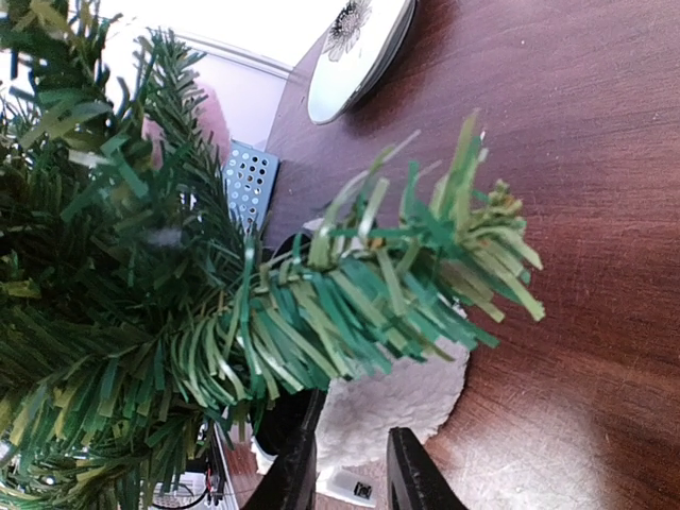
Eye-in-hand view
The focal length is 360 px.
Hey, which is nearer the camera, pixel 300,315 or pixel 284,133? Use a full sentence. Between pixel 300,315 and pixel 284,133, the one more in the foreground is pixel 300,315.
Can you measure pixel 340,152 to pixel 555,395, in millimeters? Use a full sentence. The distance of pixel 340,152 from pixel 555,395 is about 269 mm.
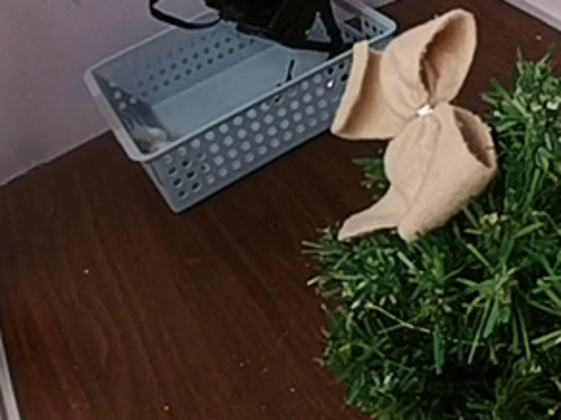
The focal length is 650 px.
Hey, which is nearer the camera, pixel 110,175 or pixel 481,156? Use a full sentence. Between pixel 110,175 and pixel 481,156, the one more in the foreground is pixel 481,156.
Can you measure pixel 108,108 to pixel 550,194, in millimeters? Use a full sentence. The distance of pixel 108,108 from pixel 550,194 is about 522 mm.
